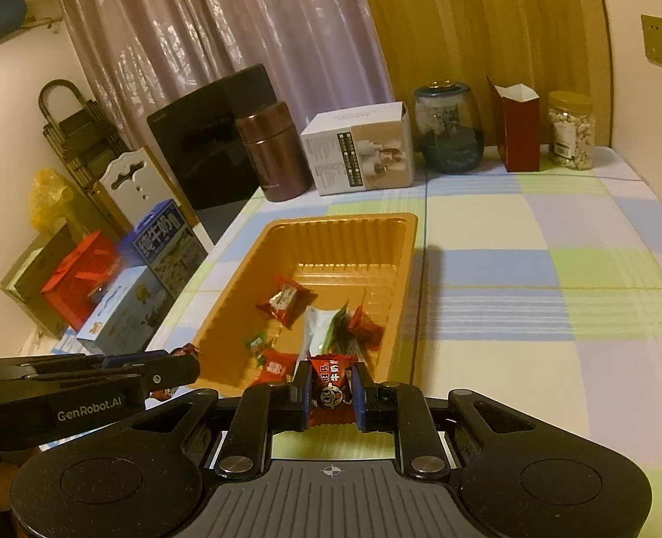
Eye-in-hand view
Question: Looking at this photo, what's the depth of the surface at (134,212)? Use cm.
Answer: 122.6 cm

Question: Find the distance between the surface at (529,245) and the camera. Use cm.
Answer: 37.7 cm

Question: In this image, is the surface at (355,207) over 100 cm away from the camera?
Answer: Nope

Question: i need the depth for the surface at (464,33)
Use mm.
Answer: 470 mm

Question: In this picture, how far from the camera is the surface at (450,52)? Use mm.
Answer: 505 mm

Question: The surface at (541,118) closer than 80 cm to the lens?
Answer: Yep

